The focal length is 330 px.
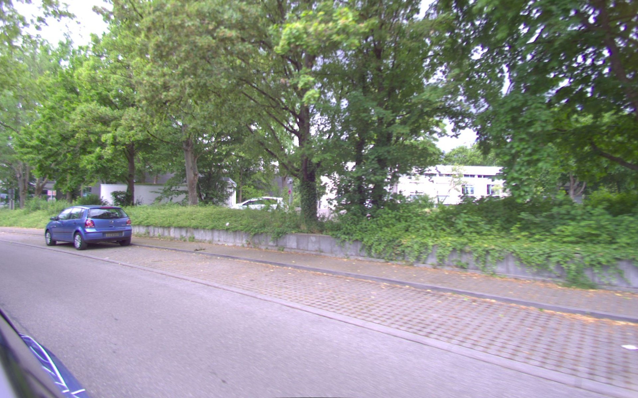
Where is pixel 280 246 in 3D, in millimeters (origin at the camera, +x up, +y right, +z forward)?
(-1383, -985, 9719)

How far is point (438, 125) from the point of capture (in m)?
10.0

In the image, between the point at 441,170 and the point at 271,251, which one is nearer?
the point at 441,170

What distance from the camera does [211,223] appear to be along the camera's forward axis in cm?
1218

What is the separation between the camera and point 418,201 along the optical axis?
7652mm

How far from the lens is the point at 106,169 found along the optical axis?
22679 millimetres

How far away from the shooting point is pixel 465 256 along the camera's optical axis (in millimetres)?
6502

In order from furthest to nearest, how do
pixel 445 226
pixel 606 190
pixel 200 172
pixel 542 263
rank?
pixel 200 172 > pixel 606 190 > pixel 445 226 > pixel 542 263

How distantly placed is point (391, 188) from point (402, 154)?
2.74 feet

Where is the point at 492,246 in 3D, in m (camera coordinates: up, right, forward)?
(-0.88, 3.33, 6.19)

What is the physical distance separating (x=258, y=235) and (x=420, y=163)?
17.3ft

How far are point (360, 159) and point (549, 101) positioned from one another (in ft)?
13.7

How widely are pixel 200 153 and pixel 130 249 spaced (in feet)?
35.9

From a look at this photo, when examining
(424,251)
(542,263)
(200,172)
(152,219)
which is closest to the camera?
(542,263)

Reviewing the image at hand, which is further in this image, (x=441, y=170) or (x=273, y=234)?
(x=273, y=234)

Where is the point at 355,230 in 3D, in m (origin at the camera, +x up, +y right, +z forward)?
(-0.78, 1.04, 8.26)

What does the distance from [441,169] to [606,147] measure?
268 inches

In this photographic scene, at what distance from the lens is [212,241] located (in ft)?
38.8

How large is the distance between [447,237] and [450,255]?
0.54 m

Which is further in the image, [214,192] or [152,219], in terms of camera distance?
[214,192]

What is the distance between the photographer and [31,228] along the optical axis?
22.0 meters

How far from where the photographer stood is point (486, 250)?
244 inches

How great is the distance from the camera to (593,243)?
5.48 m
